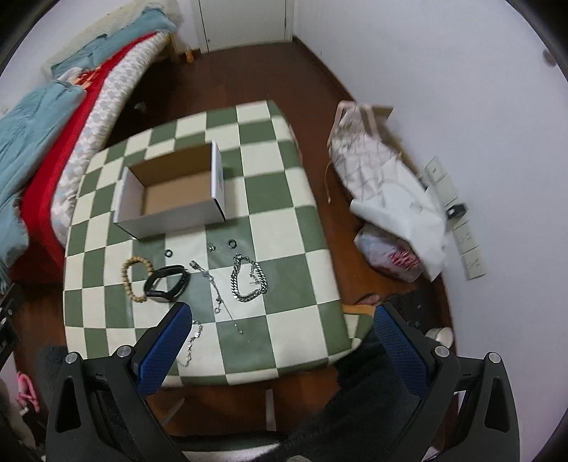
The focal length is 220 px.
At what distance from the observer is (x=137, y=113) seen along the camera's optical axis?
1137 mm

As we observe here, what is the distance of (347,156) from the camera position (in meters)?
0.71

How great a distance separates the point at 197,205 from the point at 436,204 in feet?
2.52

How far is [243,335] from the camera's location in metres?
0.29

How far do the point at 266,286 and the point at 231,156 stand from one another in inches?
10.32

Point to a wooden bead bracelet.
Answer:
(136, 279)

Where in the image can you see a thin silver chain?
(212,281)

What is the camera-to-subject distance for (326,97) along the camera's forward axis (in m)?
1.16

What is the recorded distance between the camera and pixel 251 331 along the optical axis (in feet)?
0.97

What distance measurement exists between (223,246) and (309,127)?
968 mm

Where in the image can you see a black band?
(166, 283)

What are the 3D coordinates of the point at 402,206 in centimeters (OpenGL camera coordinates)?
(38.2, 11.1, -61.8)

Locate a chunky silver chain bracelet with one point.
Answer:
(248, 280)

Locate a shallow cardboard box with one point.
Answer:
[174, 193]

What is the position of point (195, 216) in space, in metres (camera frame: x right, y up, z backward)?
(-0.136, 0.039, -0.320)

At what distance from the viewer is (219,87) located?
120.0 cm

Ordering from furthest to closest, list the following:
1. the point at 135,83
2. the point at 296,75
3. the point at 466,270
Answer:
1. the point at 296,75
2. the point at 135,83
3. the point at 466,270

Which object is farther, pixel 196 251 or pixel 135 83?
pixel 135 83

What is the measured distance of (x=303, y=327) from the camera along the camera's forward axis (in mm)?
301

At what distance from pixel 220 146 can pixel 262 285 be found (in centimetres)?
29.7

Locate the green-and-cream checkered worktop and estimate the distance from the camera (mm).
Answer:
(284, 220), 358 mm

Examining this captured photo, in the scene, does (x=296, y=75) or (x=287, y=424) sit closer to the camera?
(x=287, y=424)

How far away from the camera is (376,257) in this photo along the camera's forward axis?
27.94 inches
